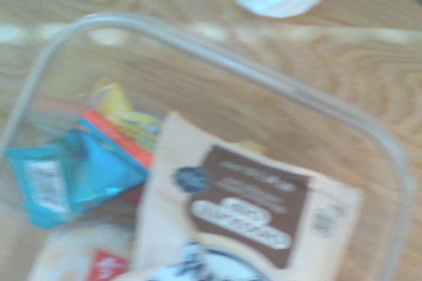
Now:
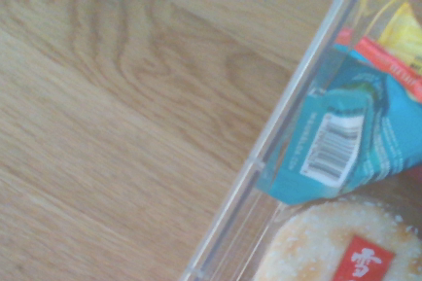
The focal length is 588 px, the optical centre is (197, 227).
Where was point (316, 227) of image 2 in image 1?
[69, 243]
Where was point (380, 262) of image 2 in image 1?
[120, 266]
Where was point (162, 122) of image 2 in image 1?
out of view
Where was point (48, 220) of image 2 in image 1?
out of view
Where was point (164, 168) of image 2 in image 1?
out of view
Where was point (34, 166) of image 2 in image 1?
out of view
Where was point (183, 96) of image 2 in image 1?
out of view
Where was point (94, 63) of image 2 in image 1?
out of view
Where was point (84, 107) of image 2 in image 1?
out of view
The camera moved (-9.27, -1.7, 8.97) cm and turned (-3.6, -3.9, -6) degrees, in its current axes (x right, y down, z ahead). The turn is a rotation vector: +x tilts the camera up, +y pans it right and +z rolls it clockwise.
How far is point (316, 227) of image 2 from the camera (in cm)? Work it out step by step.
Match in image 1: (69, 243)
Lens distortion: small
Without the rotation = (69, 243) rotated by (3.6, 3.9, 6) degrees = (111, 195)
Disparity in x = 111 - 316 = -205 px
Pixels from centre = 111 - 197 = -86 px
Depth = (focal length · move right - pixels from centre · move ahead) / disparity = (588 · (-9.27) - (-86) · 8.97) / (-205) = (-5450.76 - (-771.42)) / (-205) = -4679.34 / (-205) = 22.8 cm
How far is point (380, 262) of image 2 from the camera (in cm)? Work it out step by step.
Match in image 1: (120, 266)
Lens distortion: small
Without the rotation = (120, 266) rotated by (3.6, 3.9, 6) degrees = (159, 223)
Disparity in x = 159 - 380 = -221 px
Pixels from centre = 159 - 197 = -38 px
Depth = (focal length · move right - pixels from centre · move ahead) / disparity = (588 · (-9.27) - (-38) · 8.97) / (-221) = (-5450.76 - (-340.86)) / (-221) = -5109.9 / (-221) = 23.1 cm
